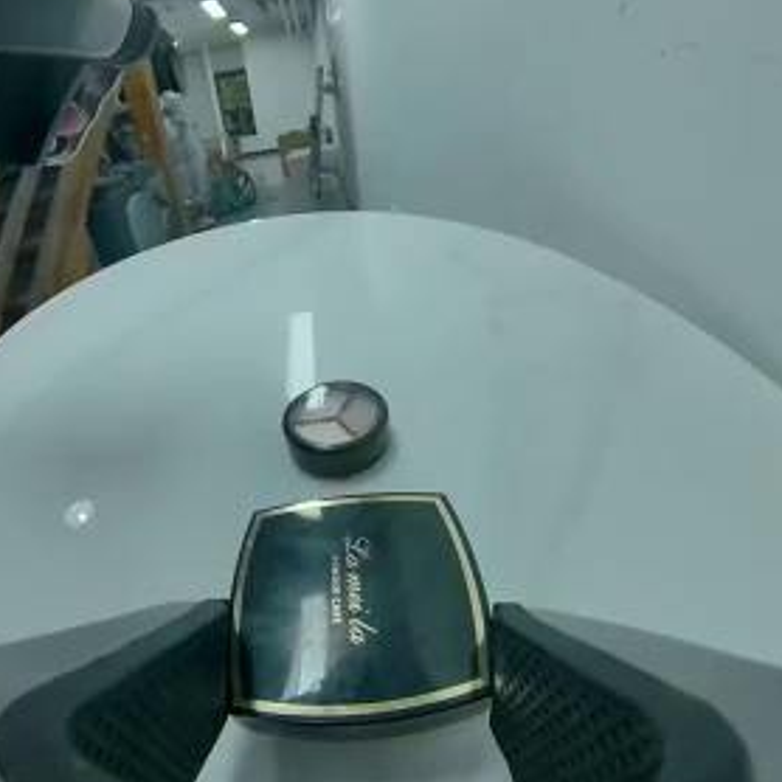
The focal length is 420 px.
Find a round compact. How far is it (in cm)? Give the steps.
Position in the image: (336, 426)
Endpoints: (282, 428), (389, 428)
Size in the image = 389 − 282 = 107 px
True size ≈ 4.8 cm
Distance from the camera = focal length × true size / size in the image = 420 × 4.8 / 107 = 18.8 cm
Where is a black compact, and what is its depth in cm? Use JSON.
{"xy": [361, 614], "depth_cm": 9.2}
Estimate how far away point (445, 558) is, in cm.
10.0
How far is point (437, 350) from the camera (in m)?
0.256
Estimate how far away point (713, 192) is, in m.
0.221
